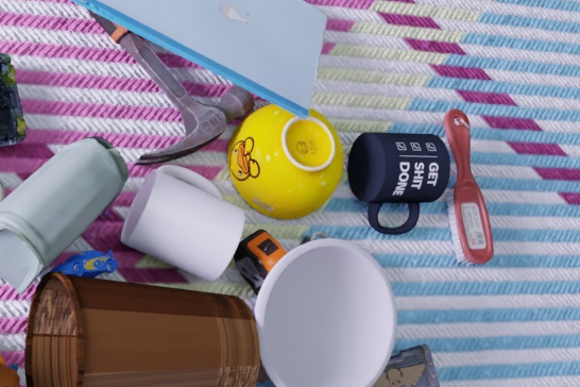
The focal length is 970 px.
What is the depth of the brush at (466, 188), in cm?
104.2
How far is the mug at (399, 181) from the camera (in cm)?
99.7
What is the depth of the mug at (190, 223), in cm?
90.3
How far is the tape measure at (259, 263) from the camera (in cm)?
91.5
